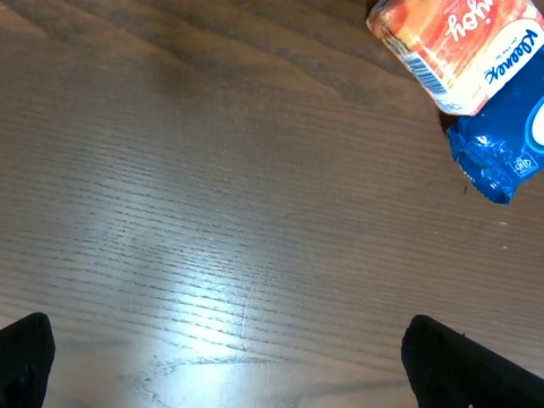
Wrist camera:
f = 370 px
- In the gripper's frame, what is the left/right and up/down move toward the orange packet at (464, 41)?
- 4.5 in right, then 2.6 in up
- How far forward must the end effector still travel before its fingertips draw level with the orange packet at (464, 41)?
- ~4.8 in
